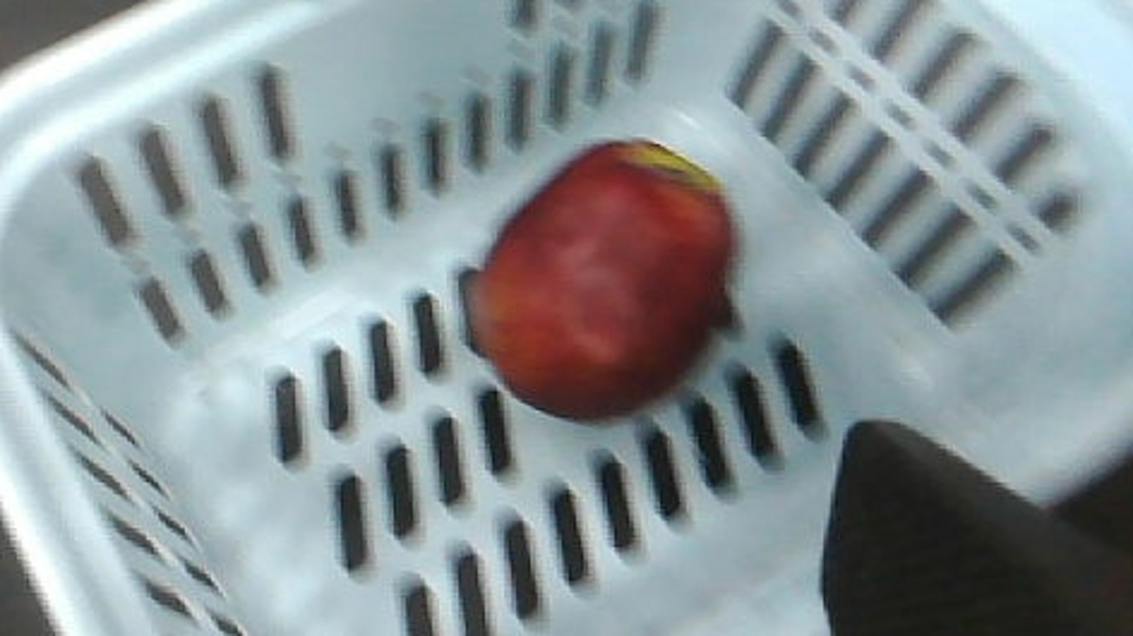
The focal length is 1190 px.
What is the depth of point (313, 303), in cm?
38.6
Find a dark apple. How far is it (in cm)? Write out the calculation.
Position in the image: (601, 286)
Opposite edges: (526, 401), (690, 161)
Span in the image = √((690 − 526)² + (401 − 161)²) = 291 px
Physical span ≈ 8.5 cm
Depth = focal length × physical span ÷ span in the image = 1190 × 8.5 ÷ 291 = 34.8 cm
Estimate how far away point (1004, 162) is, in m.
0.323
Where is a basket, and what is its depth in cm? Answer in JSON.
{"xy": [356, 589], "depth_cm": 36.3}
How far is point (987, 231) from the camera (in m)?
0.344
